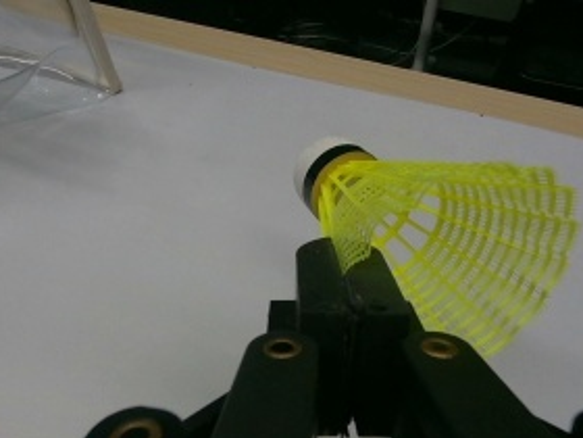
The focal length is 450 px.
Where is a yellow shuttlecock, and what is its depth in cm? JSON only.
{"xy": [471, 224], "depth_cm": 13.7}
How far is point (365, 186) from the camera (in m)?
0.121
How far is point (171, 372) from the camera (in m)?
0.211
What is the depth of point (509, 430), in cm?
5.5
